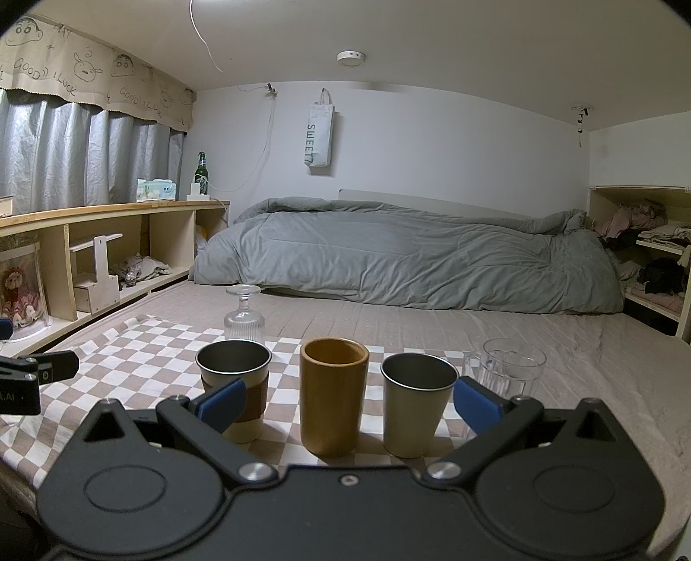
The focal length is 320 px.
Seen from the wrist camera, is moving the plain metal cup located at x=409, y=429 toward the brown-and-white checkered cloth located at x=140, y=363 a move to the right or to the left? left
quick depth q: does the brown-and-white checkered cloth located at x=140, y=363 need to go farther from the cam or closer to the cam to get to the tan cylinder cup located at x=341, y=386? closer
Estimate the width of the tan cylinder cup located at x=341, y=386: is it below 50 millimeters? No.
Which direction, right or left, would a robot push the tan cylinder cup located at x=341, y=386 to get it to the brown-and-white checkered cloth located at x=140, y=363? left
